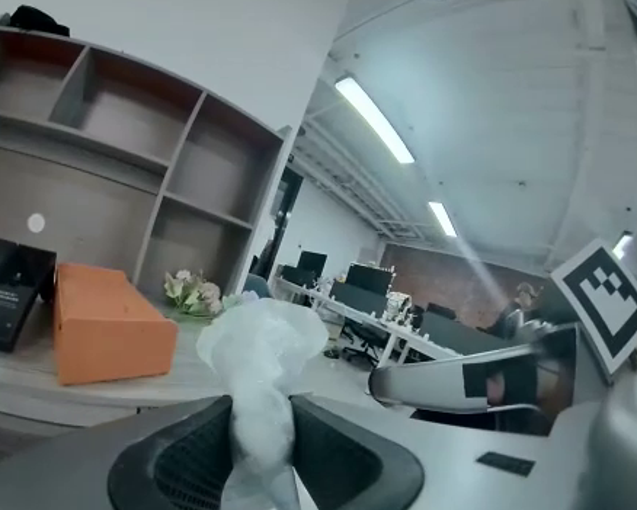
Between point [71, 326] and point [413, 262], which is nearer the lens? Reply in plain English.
That's point [71, 326].
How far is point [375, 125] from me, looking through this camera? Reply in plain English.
About 198.3 cm.
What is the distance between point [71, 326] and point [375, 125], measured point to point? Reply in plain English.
About 239.7 cm, straight-line.
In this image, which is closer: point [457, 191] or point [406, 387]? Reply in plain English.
Point [406, 387], it seems.
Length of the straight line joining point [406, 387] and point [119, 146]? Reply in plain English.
About 60.0 cm, straight-line.
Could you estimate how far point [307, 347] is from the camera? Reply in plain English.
It's 11.2 cm away.
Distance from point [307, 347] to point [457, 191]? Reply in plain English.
It's about 390.6 cm.
